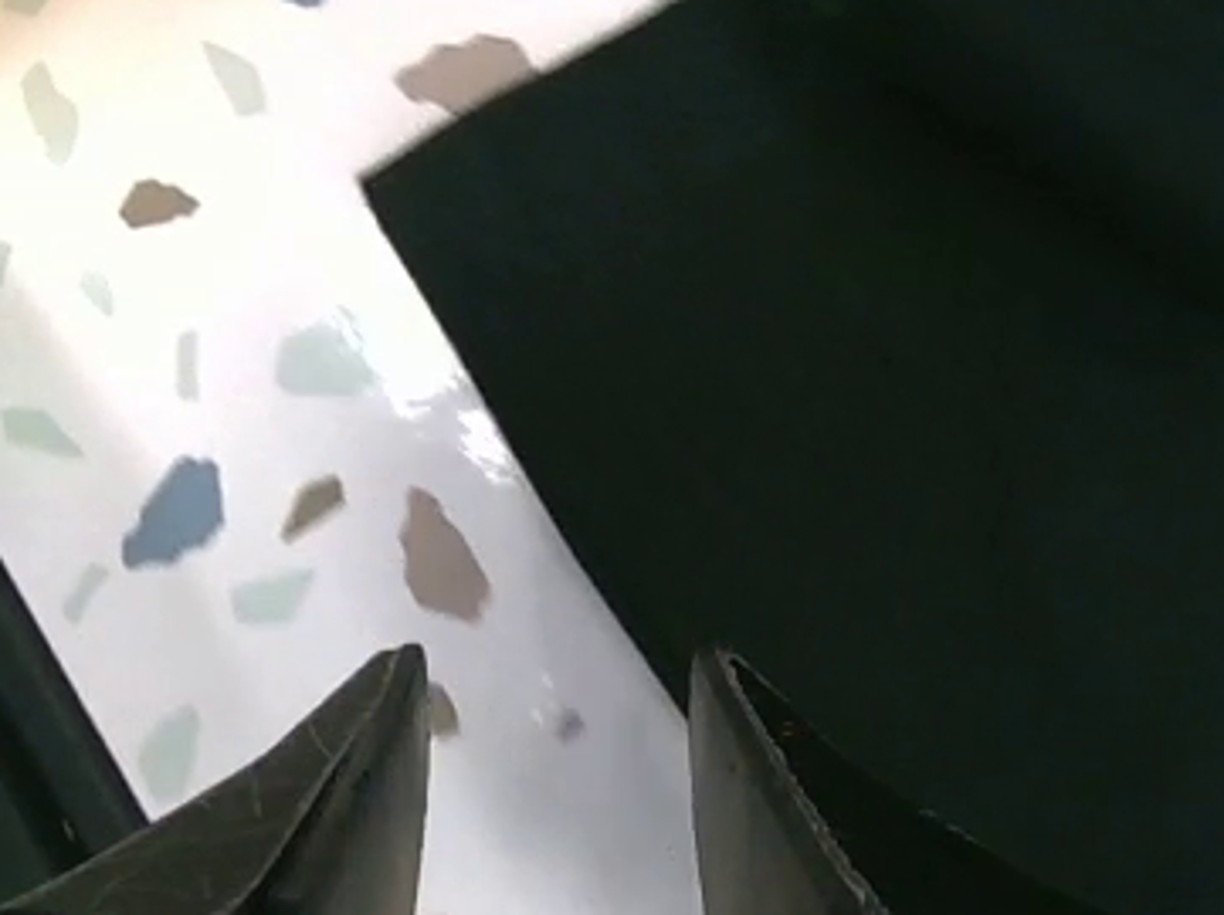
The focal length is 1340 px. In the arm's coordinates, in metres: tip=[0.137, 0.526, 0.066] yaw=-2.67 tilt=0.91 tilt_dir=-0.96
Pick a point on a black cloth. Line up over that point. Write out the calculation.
Black cloth: at (1049, 320)
Going straight down, the gripper lands at: (617, 651)
Gap right in the image ≈ 0.061 m
Gap up in the image ≈ 0.047 m
Image right, in the arm's axes = (cos(yaw), sin(yaw)) = (cos(-2.67), sin(-2.67)) = (-0.891, -0.454)
Image up, in the arm's axes = (-sin(yaw), cos(yaw)) = (0.454, -0.891)
Move = gap right * image right + gap up * image up = 0.061 * (-0.891, -0.454) + 0.047 * (0.454, -0.891) = (-0.033, -0.070) m
Goal = tip + move = (0.137, 0.526) + (-0.033, -0.070) = (0.104, 0.456) m
Length of the move = sqrt((-0.033)^2 + (-0.070)^2) = 0.077 m
Lined up before moving (within 0.02 m)? 0.077 >= 0.02, so no
